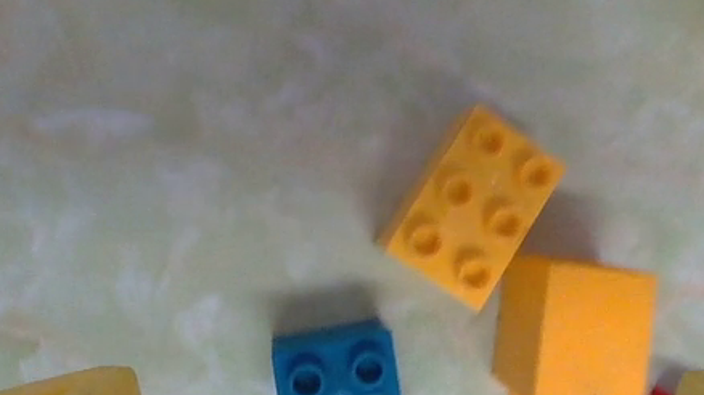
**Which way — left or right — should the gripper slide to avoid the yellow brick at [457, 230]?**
Left.

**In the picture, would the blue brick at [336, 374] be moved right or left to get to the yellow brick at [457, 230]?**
Right.

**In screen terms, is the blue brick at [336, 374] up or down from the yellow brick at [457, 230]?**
Down.

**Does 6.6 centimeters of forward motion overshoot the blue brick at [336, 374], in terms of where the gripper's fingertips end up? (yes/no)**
Yes.

